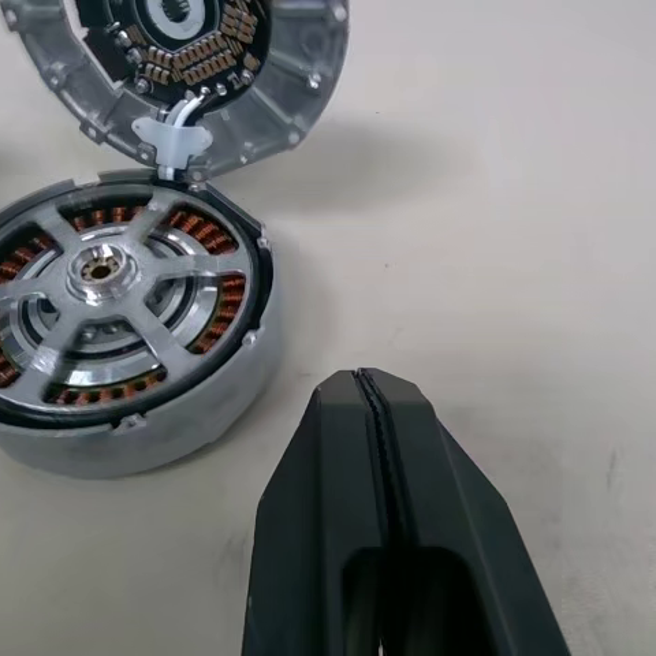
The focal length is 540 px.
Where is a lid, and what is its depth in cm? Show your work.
Location: (200, 88)
Endpoints: (52, 90), (332, 90)
Span in the image = 332 - 52 = 280 px
Physical span ≈ 8.5 cm
Depth = focal length × physical span / span in the image = 540 × 8.5 / 280 = 16.4 cm
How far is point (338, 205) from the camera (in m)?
0.199
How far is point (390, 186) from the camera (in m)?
0.204
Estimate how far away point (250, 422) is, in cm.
15.1
